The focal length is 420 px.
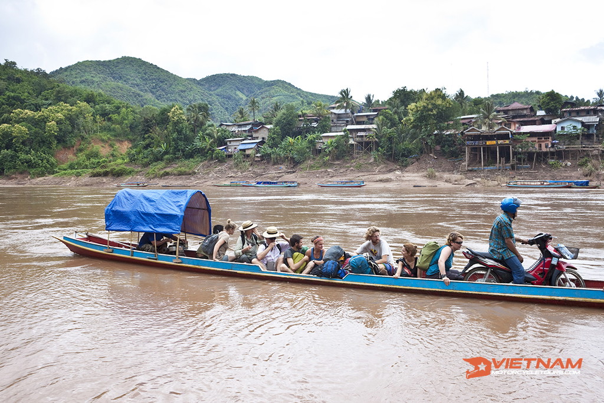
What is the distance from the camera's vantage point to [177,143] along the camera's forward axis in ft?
210

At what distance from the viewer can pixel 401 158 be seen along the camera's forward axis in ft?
164

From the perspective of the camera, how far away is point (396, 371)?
16.4ft

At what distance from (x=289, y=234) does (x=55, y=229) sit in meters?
9.80

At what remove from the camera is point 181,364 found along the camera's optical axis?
17.1 feet

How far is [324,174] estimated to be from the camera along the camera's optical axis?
5156cm

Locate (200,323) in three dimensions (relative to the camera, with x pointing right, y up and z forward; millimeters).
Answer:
(-1599, -1920, 6676)

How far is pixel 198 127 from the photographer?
6694 centimetres

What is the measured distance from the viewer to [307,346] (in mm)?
5742

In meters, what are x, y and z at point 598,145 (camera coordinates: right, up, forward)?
(29.18, 5.50, 41.50)

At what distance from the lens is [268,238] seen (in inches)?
341

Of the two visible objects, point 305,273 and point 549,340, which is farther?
point 305,273

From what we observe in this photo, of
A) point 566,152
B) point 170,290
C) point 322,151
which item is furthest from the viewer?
point 322,151

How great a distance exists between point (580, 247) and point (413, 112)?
132 ft

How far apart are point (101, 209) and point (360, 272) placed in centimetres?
2170

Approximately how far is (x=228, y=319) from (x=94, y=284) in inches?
157

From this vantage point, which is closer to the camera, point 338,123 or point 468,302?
point 468,302

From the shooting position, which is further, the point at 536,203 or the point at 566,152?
the point at 566,152

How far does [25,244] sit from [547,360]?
1487 cm

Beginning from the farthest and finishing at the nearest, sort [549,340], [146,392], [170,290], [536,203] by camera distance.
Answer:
1. [536,203]
2. [170,290]
3. [549,340]
4. [146,392]

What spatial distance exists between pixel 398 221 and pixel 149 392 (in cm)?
1504

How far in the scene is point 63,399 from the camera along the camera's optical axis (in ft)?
14.9

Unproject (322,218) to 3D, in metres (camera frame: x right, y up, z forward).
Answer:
(0.97, -0.79, 20.12)
